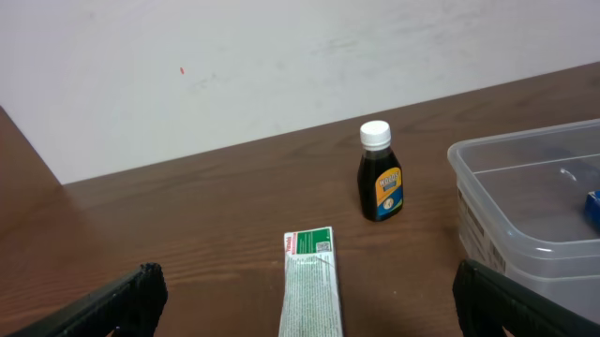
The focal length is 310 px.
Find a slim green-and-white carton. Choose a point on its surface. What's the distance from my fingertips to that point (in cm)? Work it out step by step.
Where the fingertips would meet: at (299, 277), depth ≈ 9.5 cm
Slim green-and-white carton: at (311, 280), depth ≈ 26.3 cm
Ahead = object depth − fingertip depth = 26.3 − 9.5 = 16.8 cm
Right of the fingertips ≈ 0.9 cm
Down from the fingertips ≈ 6.2 cm
Total distance = √(ahead² + right² + down²) = √(16.8² + 0.9² + 6.2²) = 17.9 cm
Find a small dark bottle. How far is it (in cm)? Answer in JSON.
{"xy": [381, 178], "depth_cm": 31.9}
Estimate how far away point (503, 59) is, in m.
0.567
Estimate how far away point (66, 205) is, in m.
0.573
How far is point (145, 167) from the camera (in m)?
0.645
